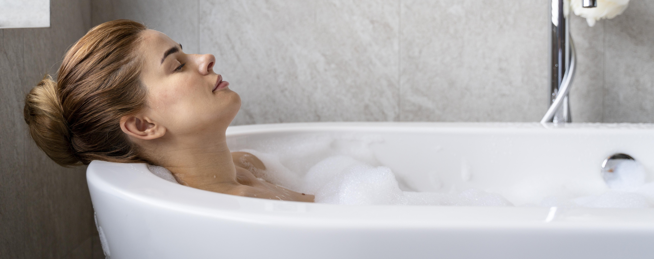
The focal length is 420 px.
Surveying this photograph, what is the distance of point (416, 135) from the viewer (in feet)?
3.55

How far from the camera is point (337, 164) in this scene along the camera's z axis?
1.03 meters

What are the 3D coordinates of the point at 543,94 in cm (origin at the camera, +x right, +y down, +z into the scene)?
(77, -12, 148)

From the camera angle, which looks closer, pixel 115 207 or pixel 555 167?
pixel 115 207

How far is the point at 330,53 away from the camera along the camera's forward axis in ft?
4.79

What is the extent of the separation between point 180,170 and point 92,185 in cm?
19

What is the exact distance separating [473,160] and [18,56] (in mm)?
1116

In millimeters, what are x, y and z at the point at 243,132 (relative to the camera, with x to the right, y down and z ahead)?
(-206, 8, 1036)

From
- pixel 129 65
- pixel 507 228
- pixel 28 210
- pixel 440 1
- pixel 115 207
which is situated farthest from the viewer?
pixel 440 1

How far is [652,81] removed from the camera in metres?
1.42

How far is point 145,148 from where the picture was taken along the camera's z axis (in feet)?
2.29

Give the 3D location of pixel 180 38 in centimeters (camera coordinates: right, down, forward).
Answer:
(-50, -31, 143)

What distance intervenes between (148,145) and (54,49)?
0.67m

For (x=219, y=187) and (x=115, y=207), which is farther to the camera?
(x=219, y=187)

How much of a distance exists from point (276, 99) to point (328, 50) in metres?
0.25

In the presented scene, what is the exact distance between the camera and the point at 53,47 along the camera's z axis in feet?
3.72

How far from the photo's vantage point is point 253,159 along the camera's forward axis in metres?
0.96

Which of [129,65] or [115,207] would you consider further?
[129,65]

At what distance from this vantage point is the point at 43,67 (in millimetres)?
1079

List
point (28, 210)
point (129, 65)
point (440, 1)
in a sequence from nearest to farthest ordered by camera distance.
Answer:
point (129, 65) → point (28, 210) → point (440, 1)

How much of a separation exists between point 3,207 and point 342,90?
100 centimetres

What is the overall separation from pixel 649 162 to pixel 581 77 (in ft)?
1.64

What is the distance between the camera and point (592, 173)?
1.04m
